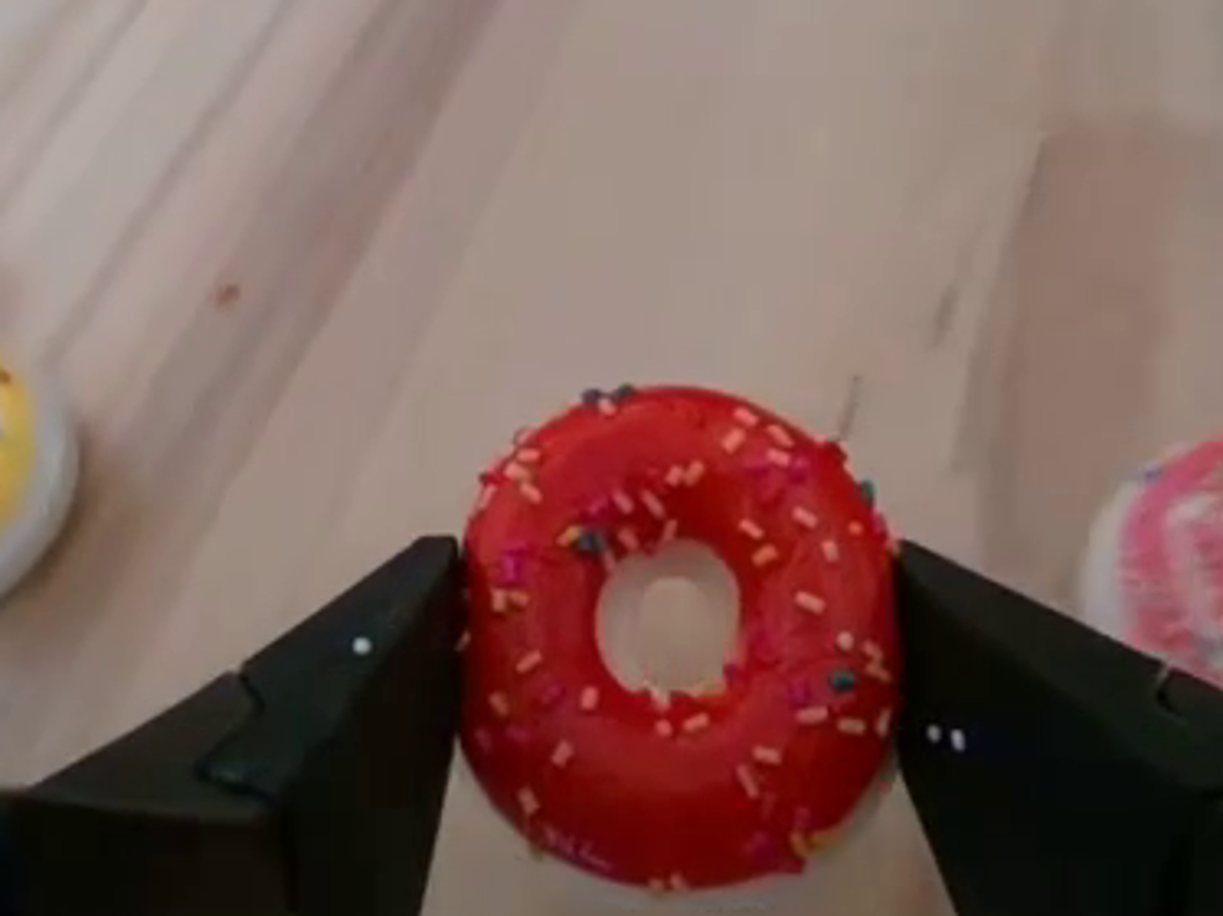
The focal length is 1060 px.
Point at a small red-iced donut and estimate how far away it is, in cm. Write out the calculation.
Pixel: (678, 790)
Opposite edges: (676, 891), (685, 391)
Size in the image = √((685 - 676)² + (891 - 391)²) = 500 px
Actual size ≈ 4.2 cm
Distance = focal length · actual size / size in the image = 1060 · 4.2 / 500 = 8.9 cm
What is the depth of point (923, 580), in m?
0.094
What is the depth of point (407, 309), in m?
0.183
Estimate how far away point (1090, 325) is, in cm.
15.7
